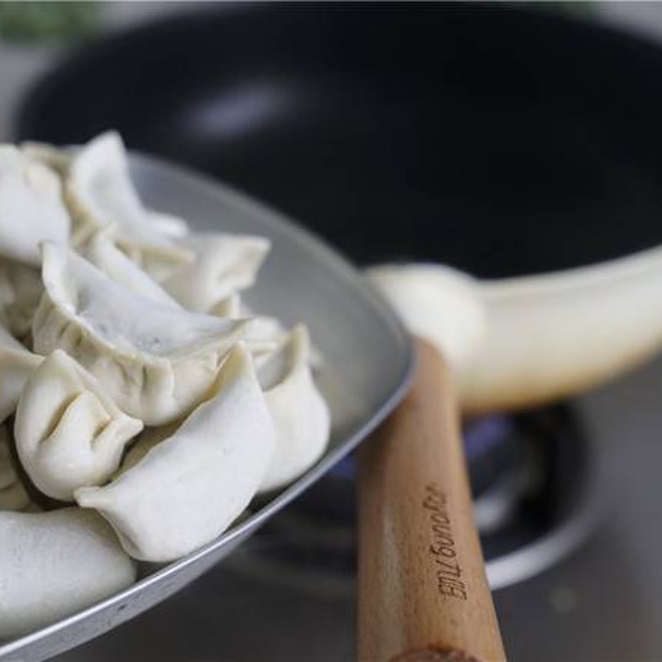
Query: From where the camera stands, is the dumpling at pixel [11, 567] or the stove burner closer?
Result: the dumpling
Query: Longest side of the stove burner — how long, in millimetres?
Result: 170 mm
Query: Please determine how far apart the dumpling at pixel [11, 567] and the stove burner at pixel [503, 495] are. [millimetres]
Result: 356 mm
